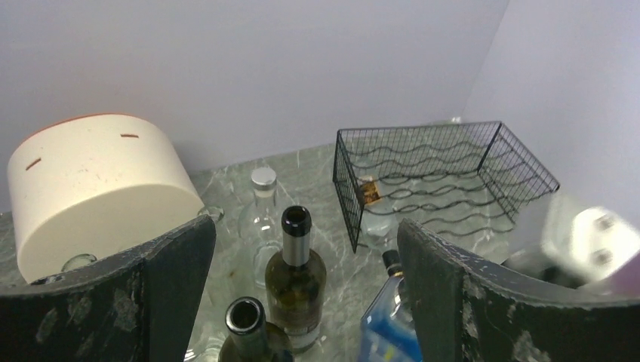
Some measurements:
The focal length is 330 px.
How much do the fingers need to go left or right to get in line with the dark bottle @ <296, 271>, in centimeters? A rough figure will do.
Left by 2 cm.
Distance the end effector must still advance to draw even with the dark bottle @ <296, 271>?
Options: 4 cm | 2 cm | 7 cm | 13 cm
7 cm
